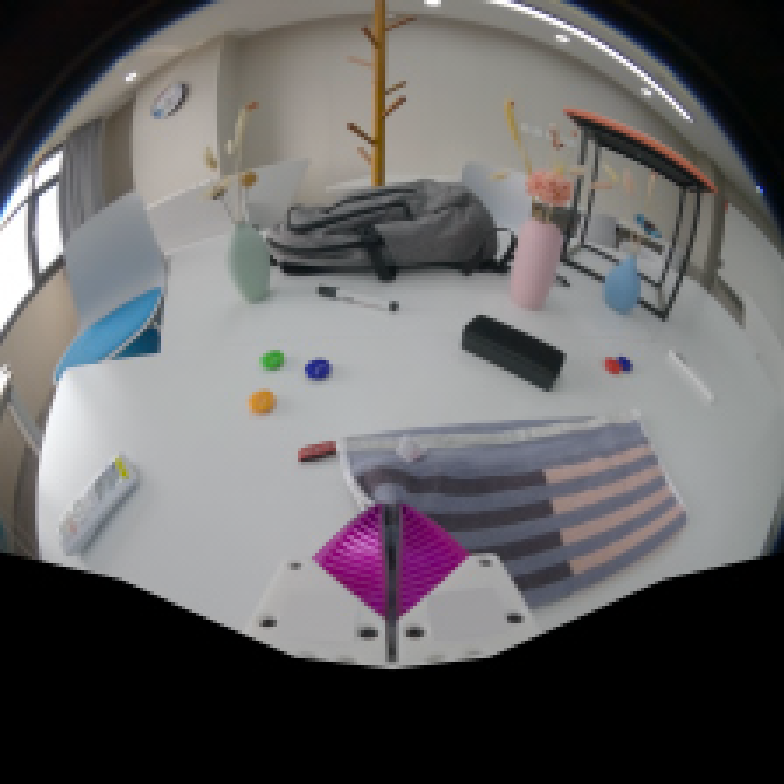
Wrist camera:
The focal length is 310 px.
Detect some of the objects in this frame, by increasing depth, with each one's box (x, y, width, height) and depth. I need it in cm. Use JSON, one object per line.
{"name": "striped cloth", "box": [336, 413, 350, 193], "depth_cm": 22.2}
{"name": "orange round button", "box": [248, 388, 28, 25], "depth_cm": 30.5}
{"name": "blue round button", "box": [304, 360, 28, 22], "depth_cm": 34.2}
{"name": "green round button", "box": [262, 350, 22, 21], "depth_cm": 35.3}
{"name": "black rectangular case", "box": [462, 315, 105, 77], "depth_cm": 35.7}
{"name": "pink vase", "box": [511, 217, 53, 95], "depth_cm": 40.0}
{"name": "green vase", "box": [228, 220, 42, 81], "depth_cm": 42.3}
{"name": "blue vase", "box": [606, 256, 34, 59], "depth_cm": 46.9}
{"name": "gray backpack", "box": [266, 178, 248, 102], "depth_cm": 48.9}
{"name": "blue and white chair", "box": [462, 161, 70, 95], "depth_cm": 121.2}

